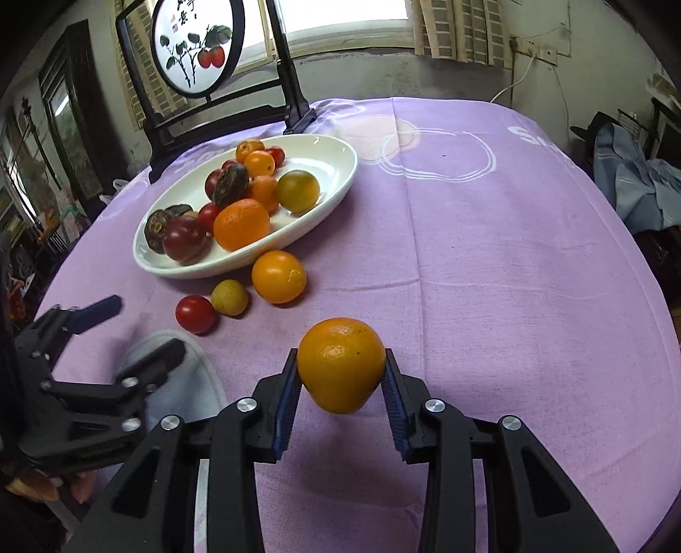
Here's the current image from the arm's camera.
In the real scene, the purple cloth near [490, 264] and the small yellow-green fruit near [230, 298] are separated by 184 millimeters, point to point.
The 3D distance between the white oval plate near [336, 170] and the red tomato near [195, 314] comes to 196 millimeters.
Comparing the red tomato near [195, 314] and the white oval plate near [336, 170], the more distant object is the white oval plate.
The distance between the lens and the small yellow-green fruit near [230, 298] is 167 millimeters.
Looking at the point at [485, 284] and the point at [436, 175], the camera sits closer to the point at [485, 284].
